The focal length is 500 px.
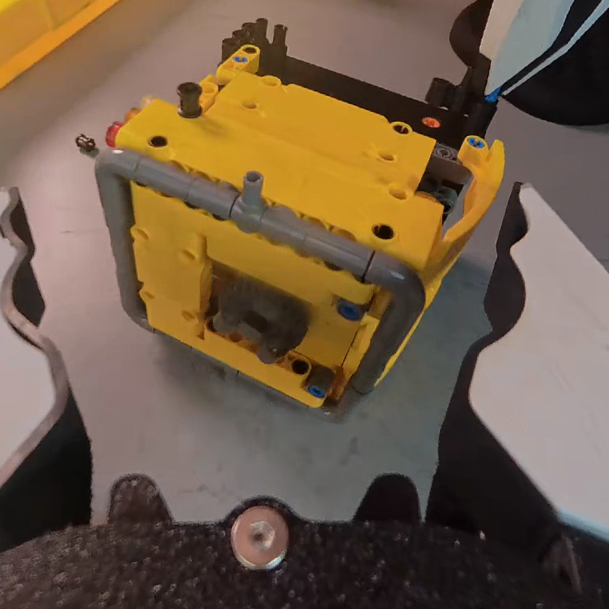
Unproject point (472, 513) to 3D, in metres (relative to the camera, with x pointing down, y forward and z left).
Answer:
(0.029, 0.081, -0.024)

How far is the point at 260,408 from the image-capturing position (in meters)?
0.196

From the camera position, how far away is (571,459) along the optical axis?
0.232 feet

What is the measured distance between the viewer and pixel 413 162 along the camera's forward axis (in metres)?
0.148

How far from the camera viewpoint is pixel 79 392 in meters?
0.191

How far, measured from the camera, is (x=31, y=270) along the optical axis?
0.096 metres

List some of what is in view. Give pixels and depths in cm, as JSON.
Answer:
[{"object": "yellow brick-built block", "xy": [285, 240], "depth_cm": 12.2}, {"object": "black beam", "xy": [358, 92], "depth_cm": 17.4}, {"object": "small blue pin", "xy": [493, 95], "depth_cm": 16.0}]

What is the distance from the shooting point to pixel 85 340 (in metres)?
0.201

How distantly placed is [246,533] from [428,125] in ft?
0.483

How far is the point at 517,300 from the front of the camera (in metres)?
0.097

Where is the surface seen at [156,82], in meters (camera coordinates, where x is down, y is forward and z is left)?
(-0.139, 0.280, 0.092)

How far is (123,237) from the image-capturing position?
5.78 inches
